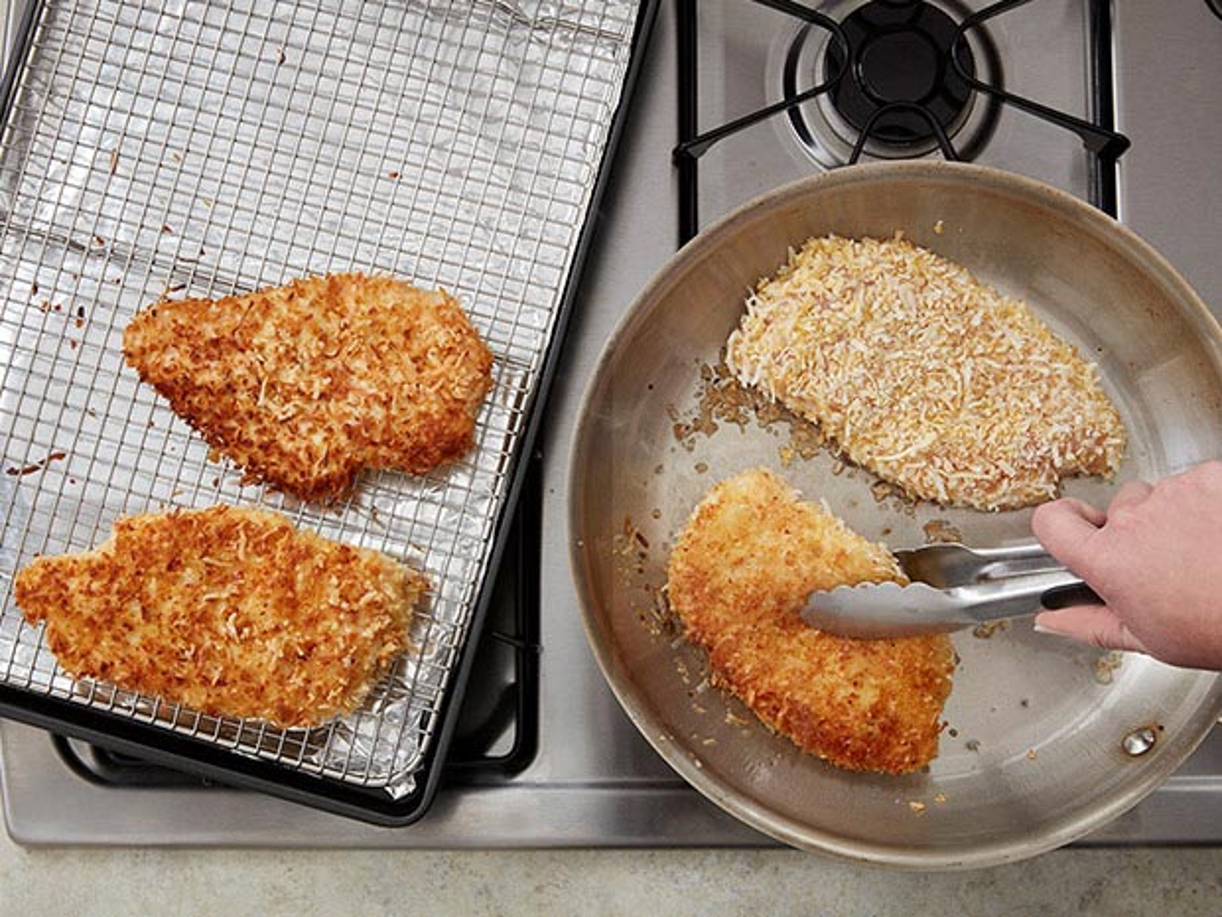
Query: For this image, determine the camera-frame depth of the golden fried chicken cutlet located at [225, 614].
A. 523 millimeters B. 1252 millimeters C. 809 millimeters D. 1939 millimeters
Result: C
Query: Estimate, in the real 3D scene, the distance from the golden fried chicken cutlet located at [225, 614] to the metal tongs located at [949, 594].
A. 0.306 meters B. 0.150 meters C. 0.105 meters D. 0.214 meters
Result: A
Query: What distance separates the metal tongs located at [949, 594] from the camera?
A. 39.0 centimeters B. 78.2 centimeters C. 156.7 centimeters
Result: B
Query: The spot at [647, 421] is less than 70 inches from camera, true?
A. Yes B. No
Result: A
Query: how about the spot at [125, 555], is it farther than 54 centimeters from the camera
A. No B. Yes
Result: B
